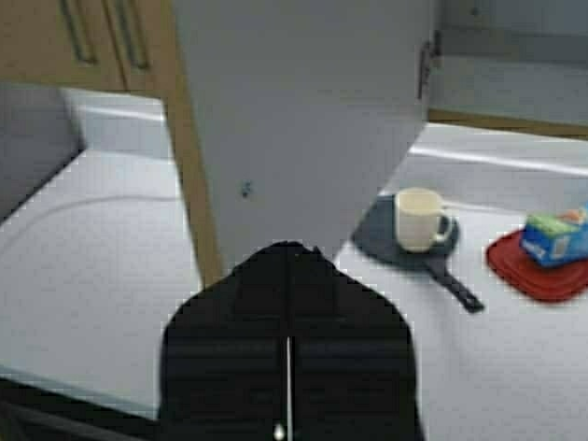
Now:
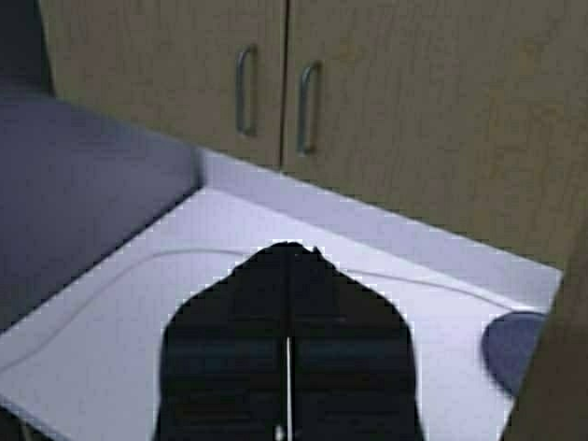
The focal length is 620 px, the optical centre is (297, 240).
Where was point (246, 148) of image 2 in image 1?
[93, 78]
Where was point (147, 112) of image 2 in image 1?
out of view
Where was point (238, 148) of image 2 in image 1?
[86, 80]
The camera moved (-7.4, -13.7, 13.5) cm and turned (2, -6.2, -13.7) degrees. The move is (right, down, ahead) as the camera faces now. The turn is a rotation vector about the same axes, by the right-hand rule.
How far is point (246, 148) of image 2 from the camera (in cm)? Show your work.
Same point in image 1: (93, 78)
Lens distortion: small
Without the rotation = (93, 78) rotated by (-2, 6.2, 13.7) degrees = (206, 70)
Disparity in y = 70 - 148 = -78 px
Pixels from centre = 70 - 240 = -170 px
Depth = (focal length * move down - pixels from centre * move ahead) / disparity = (620 * (-13.7) - (-170) * 13.5) / (-78) = (-8494 - (-2295)) / (-78) = -6199 / (-78) = 79.5 cm
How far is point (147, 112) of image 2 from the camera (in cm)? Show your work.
Same point in image 1: out of view, so can't triangulate
Depth: about 86.7 cm
